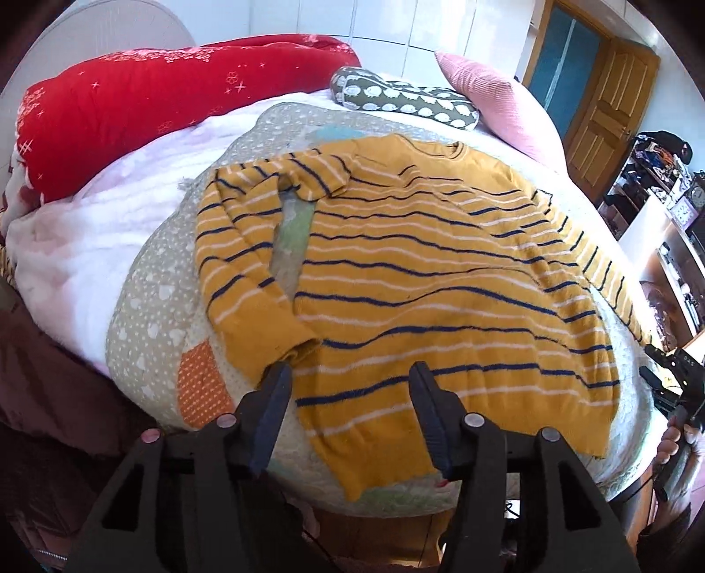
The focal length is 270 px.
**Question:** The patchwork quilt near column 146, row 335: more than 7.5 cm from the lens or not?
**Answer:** Yes.

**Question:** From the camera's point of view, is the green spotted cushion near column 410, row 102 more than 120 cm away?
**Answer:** No.

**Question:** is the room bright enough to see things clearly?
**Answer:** yes, it's well lit and the bed is easy to see, though the bottom left corner is quite dark.

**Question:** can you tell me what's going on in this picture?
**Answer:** a striped long-sleeved top is spread out on a bed with pillows around it, while black gripper jaws reach in from the bottom and a hand holds another gripper at the right.

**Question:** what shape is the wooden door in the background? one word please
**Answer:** rectangular

